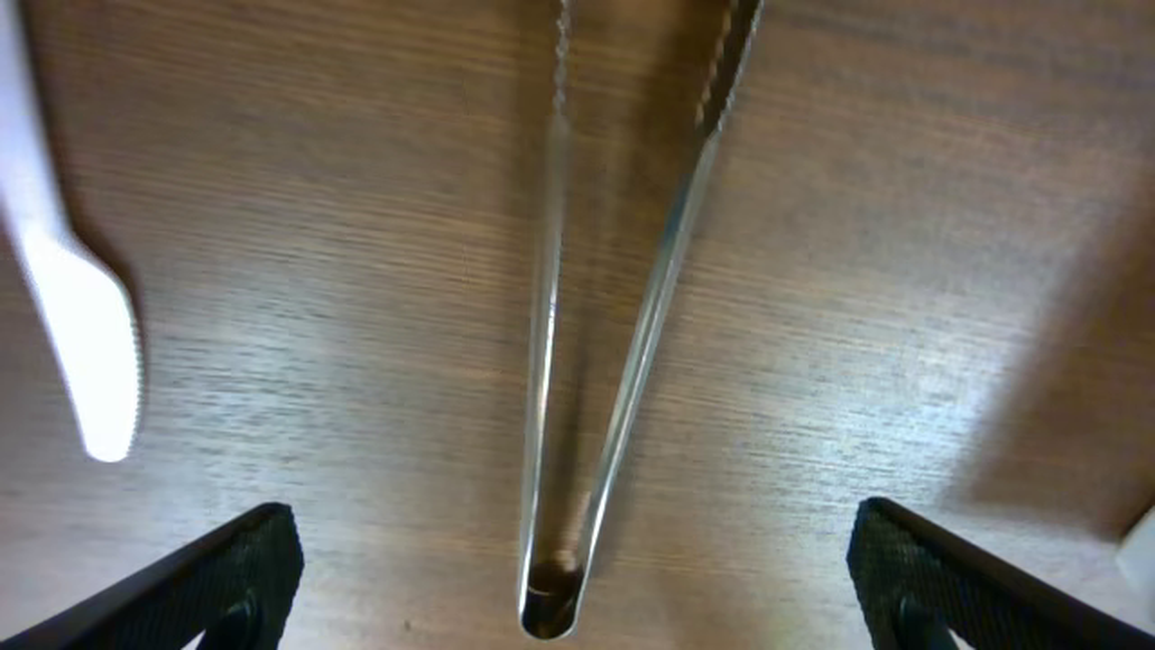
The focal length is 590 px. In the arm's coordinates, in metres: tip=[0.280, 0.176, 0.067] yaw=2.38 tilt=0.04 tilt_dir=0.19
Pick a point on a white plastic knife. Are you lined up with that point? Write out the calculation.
White plastic knife: at (74, 286)
Where the gripper would land: (584, 312)
Error right in the image ≈ -0.143 m
Error up in the image ≈ 0.006 m
Image right, in the arm's axes = (cos(yaw), sin(yaw)) = (cos(2.38), sin(2.38)) = (-0.724, 0.690)
Image up, in the arm's axes = (-sin(yaw), cos(yaw)) = (-0.690, -0.724)
Move = error right × image right + error up × image up = -0.143 × (-0.724, 0.690) + 0.006 × (-0.690, -0.724) = (0.099, -0.103) m
New position = tip + move = (0.280, 0.176) + (0.099, -0.103) = (0.379, 0.073) m
Distance to move = √(0.099² + (-0.103)²) = 0.143 m
Lined up (within 0.02 m)? 0.143 ≥ 0.02, so no
